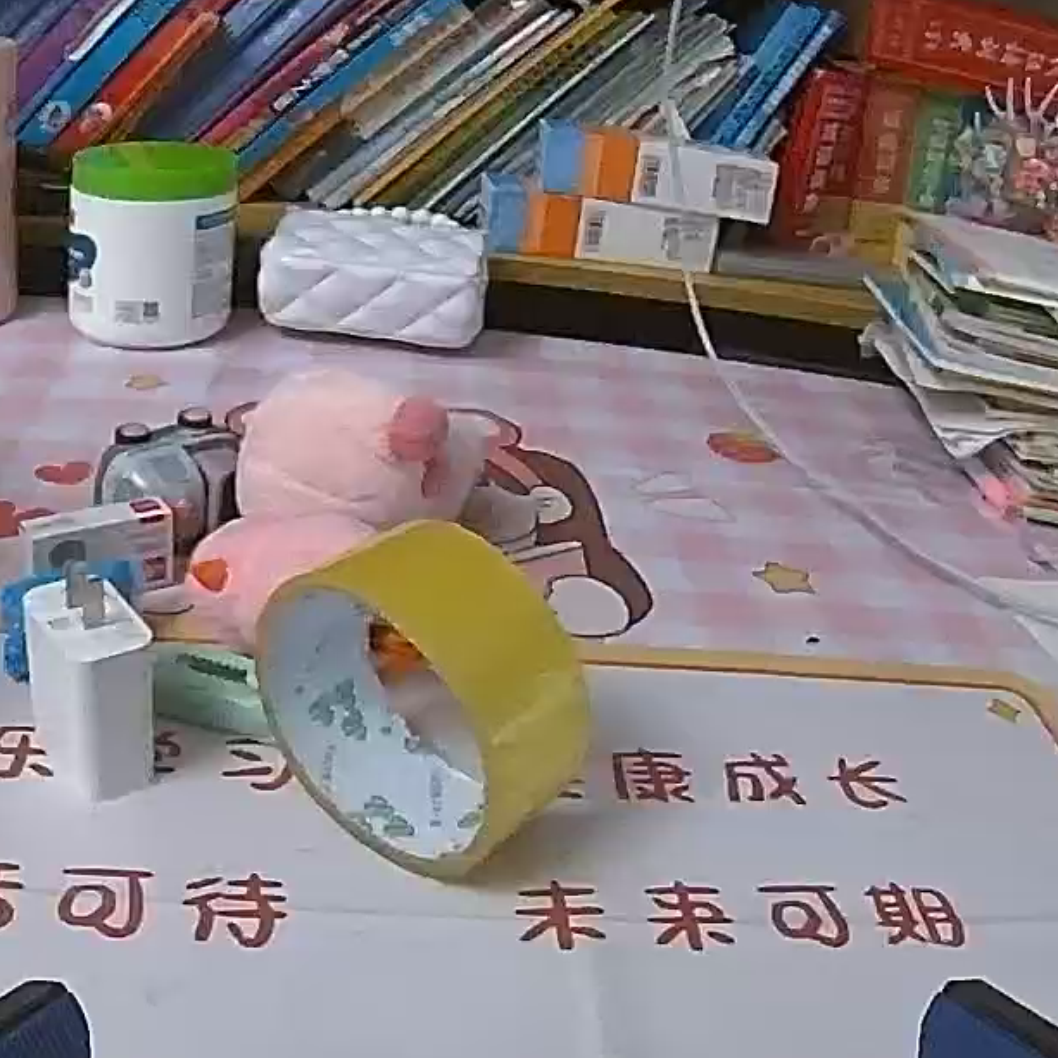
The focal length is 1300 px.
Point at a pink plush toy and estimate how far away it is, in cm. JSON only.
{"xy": [337, 454], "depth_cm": 44.1}
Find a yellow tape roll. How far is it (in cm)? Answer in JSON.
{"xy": [434, 805], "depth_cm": 37.6}
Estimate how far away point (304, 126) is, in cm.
76.1
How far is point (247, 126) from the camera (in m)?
0.76
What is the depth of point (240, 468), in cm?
46.0
